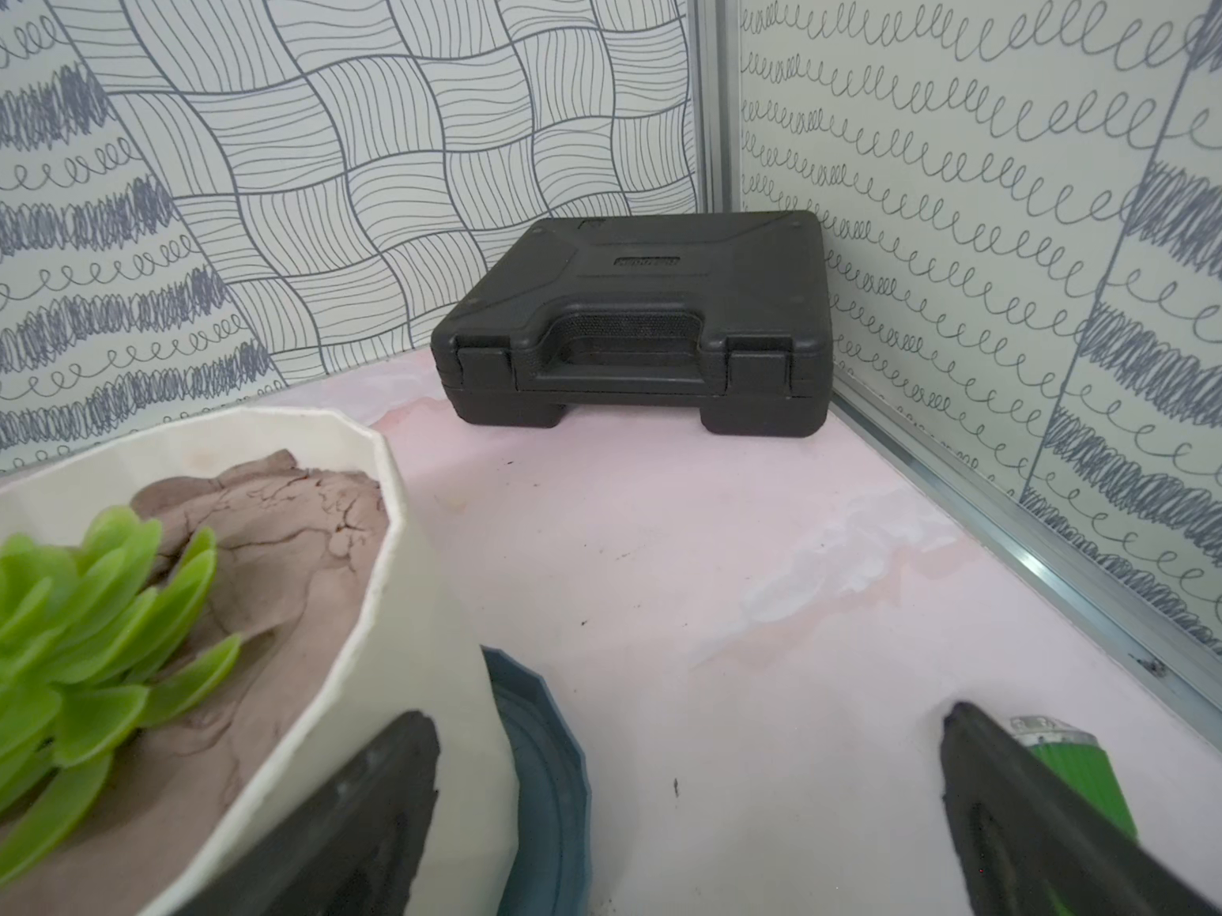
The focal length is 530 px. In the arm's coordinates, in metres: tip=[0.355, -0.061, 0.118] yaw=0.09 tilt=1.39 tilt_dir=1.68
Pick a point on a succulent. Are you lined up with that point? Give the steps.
Succulent: at (52, 624)
Spot straight below the gripper: (717, 915)
Gap right in the picture ≈ -0.104 m
Gap up in the picture ≈ 0.006 m
Picture right, in the arm's axes = (cos(yaw), sin(yaw)) = (cos(0.09), sin(0.09)) = (0.996, 0.090)
Picture up, in the arm's axes = (-sin(yaw), cos(yaw)) = (-0.090, 0.996)
Move = gap right · picture right + gap up · picture up = -0.104 · (0.996, 0.090) + 0.006 · (-0.090, 0.996) = (-0.104, -0.003) m
Target = tip + move = (0.355, -0.061) + (-0.104, -0.003) = (0.251, -0.064) m
Distance to move = √((-0.104)² + (-0.003)²) = 0.104 m
Lined up (within 0.02 m)? 0.104 ≥ 0.02, so no
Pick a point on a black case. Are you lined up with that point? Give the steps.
Black case: at (639, 320)
Spot straight below the gripper: (717, 915)
Gap right in the picture ≈ -0.030 m
Gap up in the picture ≈ 0.241 m
Picture right, in the arm's axes = (cos(yaw), sin(yaw)) = (cos(0.09), sin(0.09)) = (0.996, 0.090)
Picture up, in the arm's axes = (-sin(yaw), cos(yaw)) = (-0.090, 0.996)
Move = gap right · picture right + gap up · picture up = -0.030 · (0.996, 0.090) + 0.241 · (-0.090, 0.996) = (-0.052, 0.237) m
Target = tip + move = (0.355, -0.061) + (-0.052, 0.237) = (0.303, 0.176) m
Distance to move = √((-0.052)² + 0.237²) = 0.243 m
Lined up (within 0.02 m)? 0.243 ≥ 0.02, so no
